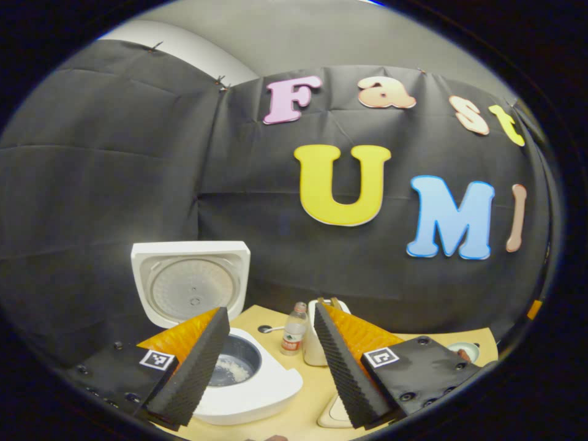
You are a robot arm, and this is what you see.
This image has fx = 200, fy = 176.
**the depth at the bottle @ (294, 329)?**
It's 50.4 cm away.

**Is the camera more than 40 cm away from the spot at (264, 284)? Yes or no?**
Yes

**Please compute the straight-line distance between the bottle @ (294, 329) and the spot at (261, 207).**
Looks like 54.7 cm.

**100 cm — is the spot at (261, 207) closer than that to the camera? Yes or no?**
Yes

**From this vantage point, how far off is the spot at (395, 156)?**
Roughly 61.7 cm.

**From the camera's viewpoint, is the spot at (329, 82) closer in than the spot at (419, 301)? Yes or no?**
No

